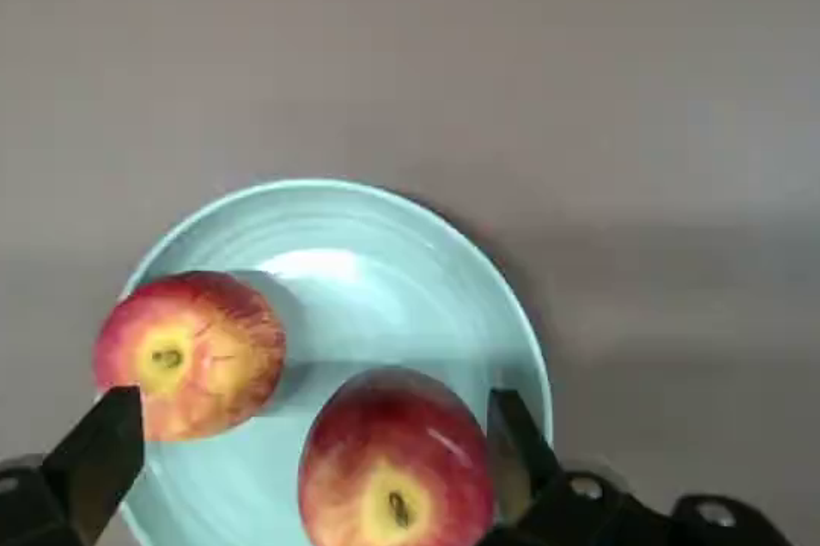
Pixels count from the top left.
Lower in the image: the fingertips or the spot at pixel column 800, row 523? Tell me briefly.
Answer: In the image, the spot at pixel column 800, row 523 appears lower than the fingertips.
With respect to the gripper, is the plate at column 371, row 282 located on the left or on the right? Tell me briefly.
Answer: I'm going with right.
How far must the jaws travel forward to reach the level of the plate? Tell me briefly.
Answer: Still 11.6 cm.
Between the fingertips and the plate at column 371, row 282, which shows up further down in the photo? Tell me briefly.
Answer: The fingertips are further down in the photo.
